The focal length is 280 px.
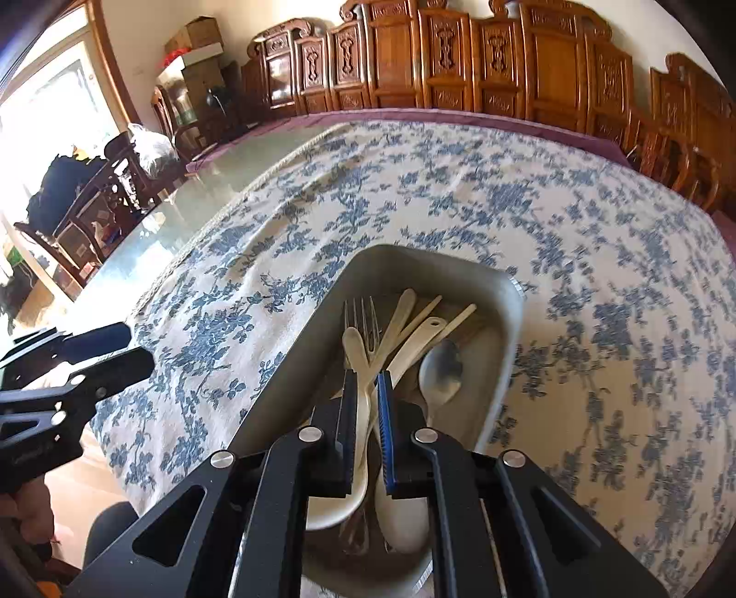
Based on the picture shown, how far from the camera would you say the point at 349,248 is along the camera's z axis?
0.966ft

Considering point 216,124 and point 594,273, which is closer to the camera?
point 594,273

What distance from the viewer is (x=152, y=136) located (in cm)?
114.8

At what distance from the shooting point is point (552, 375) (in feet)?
0.569

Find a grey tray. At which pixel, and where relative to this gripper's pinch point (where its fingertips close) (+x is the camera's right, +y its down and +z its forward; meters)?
[501, 294], offset (0.092, -0.047, 0.049)

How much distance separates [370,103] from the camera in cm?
109.2

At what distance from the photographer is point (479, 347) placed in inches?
7.82

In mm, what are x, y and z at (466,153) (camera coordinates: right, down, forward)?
(167, -261, 399)

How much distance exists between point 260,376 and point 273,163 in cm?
48.4

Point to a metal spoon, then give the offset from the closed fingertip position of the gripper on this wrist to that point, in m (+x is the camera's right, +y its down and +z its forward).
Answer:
(440, 369), offset (0.047, 0.002, 0.050)

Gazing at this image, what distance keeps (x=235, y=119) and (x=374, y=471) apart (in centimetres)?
190.6

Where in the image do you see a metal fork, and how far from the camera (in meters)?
(364, 318), 0.205 meters

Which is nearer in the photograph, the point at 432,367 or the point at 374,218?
the point at 432,367

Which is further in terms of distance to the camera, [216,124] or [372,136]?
[216,124]

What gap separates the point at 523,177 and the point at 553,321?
0.834 ft

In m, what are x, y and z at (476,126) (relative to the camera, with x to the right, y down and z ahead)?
(0.378, -0.633, 0.770)

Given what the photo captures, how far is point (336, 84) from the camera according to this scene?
1.085 m

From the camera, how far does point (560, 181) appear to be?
32.3 centimetres

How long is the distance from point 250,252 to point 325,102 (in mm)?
1332

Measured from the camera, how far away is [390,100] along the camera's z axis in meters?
1.044
